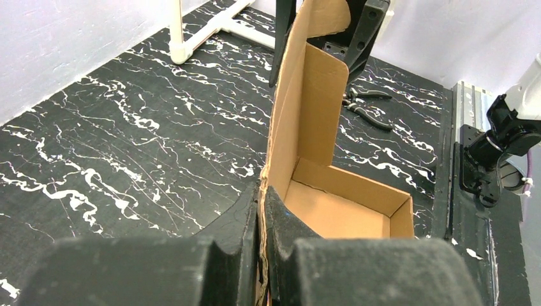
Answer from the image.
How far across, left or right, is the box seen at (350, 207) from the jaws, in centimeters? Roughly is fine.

That's 14 cm to the right.

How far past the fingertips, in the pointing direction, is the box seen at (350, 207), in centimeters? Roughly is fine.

It's 14 cm.

